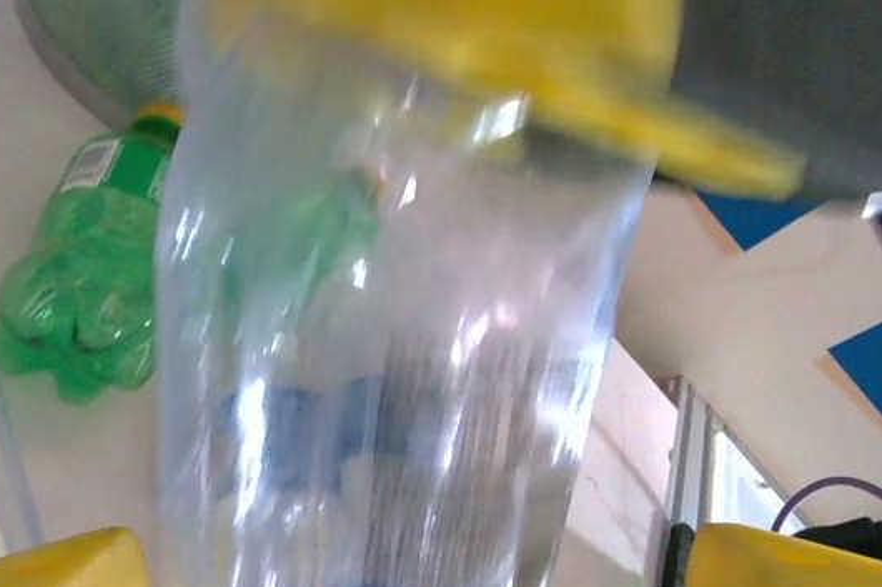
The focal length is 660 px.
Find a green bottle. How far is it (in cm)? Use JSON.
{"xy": [74, 316], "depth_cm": 22.8}
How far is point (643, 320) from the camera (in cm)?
67.4
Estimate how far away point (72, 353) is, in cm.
23.2
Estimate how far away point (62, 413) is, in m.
0.258
